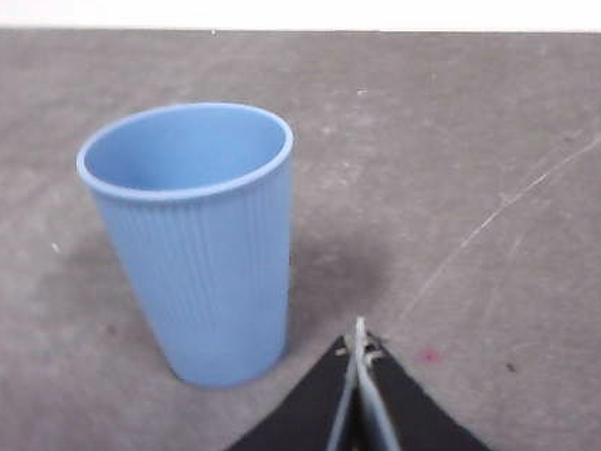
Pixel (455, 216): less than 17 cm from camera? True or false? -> false
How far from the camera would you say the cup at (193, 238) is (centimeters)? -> approx. 24 cm
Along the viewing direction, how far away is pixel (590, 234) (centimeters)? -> approx. 36 cm
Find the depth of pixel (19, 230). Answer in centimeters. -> approx. 42 cm
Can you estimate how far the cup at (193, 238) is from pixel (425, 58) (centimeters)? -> approx. 47 cm
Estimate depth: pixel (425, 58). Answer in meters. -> approx. 0.64 m
